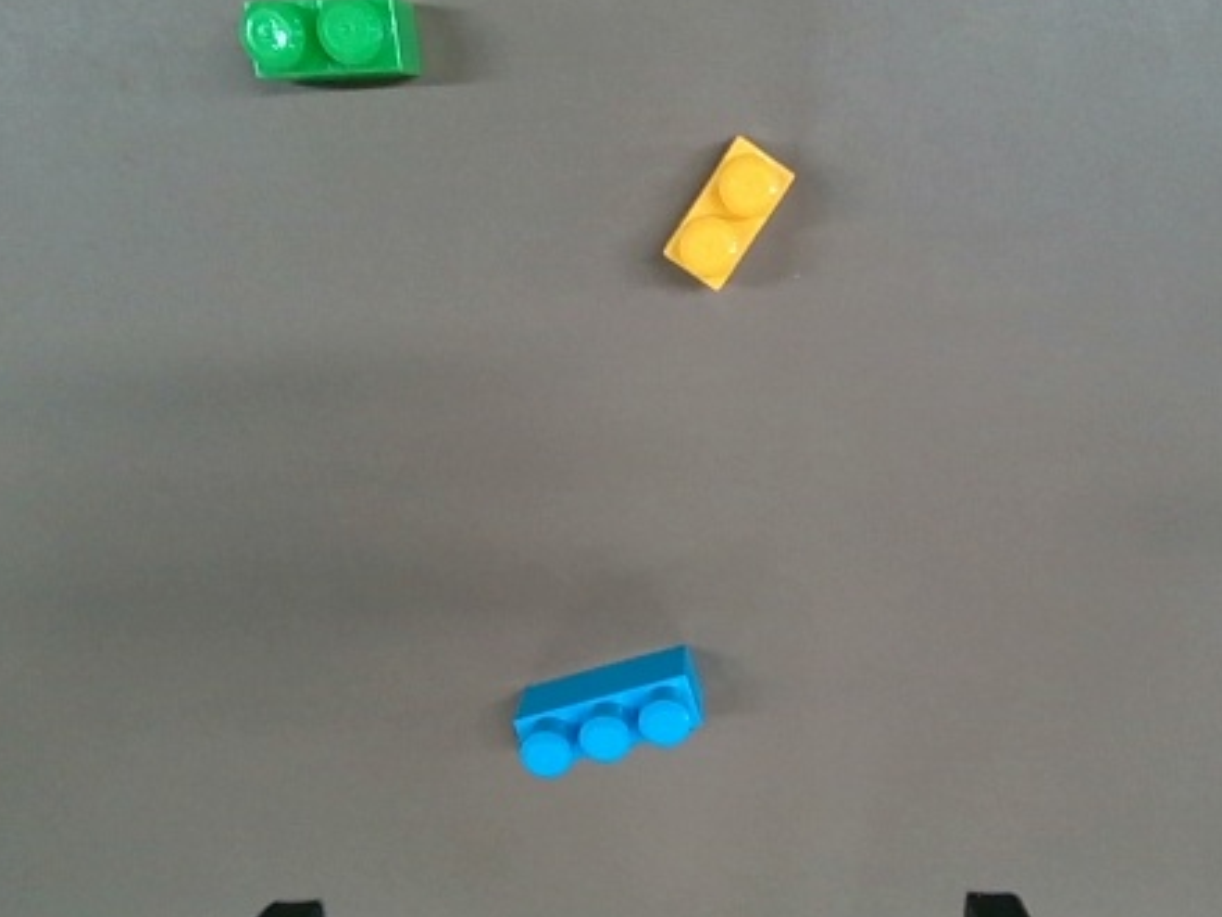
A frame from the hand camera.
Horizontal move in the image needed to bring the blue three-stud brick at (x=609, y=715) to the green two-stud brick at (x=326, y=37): left.
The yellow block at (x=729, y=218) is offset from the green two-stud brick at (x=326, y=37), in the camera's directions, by 17cm to the right, 7cm down and 4cm forward.
